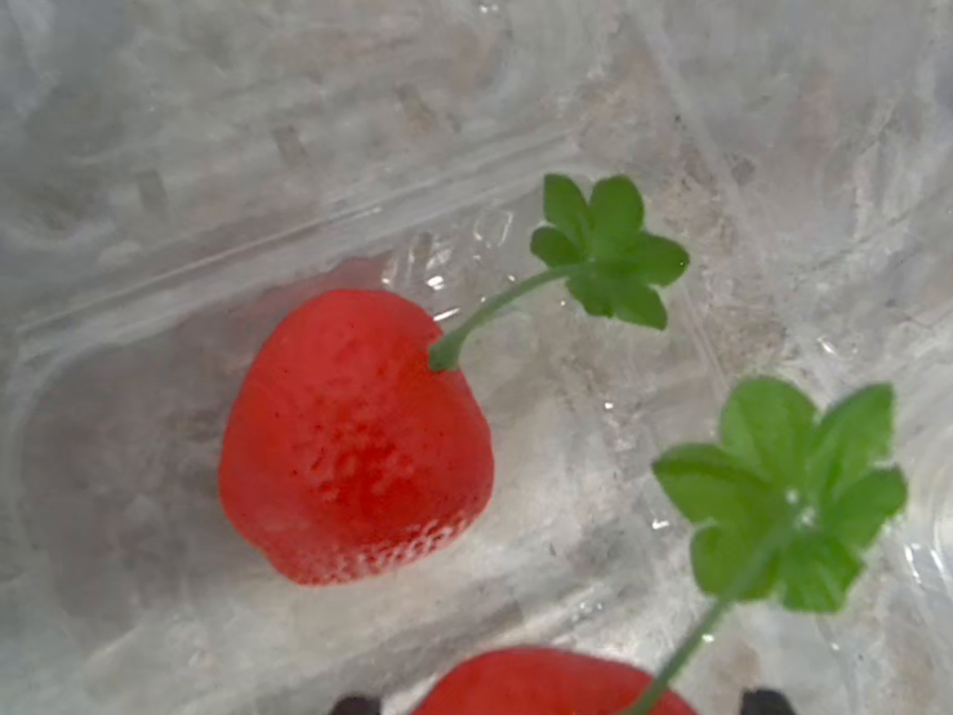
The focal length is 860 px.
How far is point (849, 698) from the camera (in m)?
0.183
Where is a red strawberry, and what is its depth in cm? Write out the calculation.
Pixel: (357, 442)
Opposite edges: (220, 500), (464, 378)
Span in the image = sqrt((464 - 220)^2 + (500 - 378)^2) = 273 px
Real span: about 4.0 cm
Depth = focal length * real span / span in the image = 860 * 4.0 / 273 = 12.6 cm
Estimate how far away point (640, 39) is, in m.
0.174
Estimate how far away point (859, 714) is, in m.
0.184
